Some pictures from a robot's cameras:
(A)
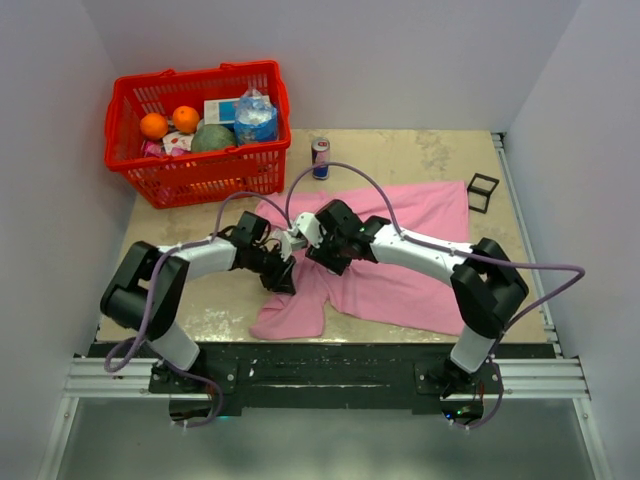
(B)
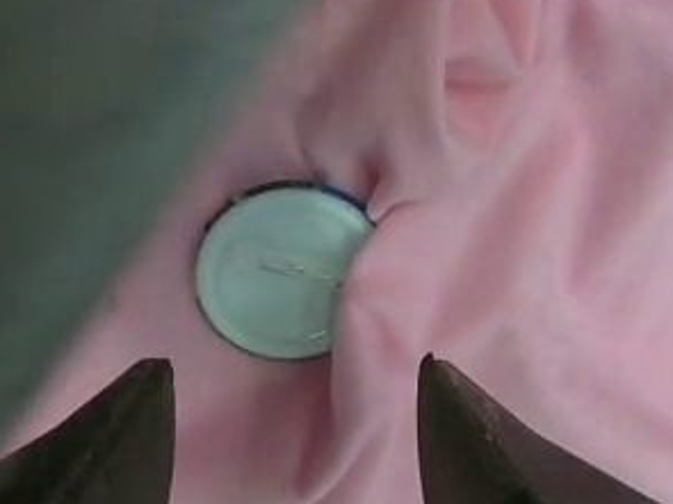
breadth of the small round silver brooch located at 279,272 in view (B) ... 0.032 metres
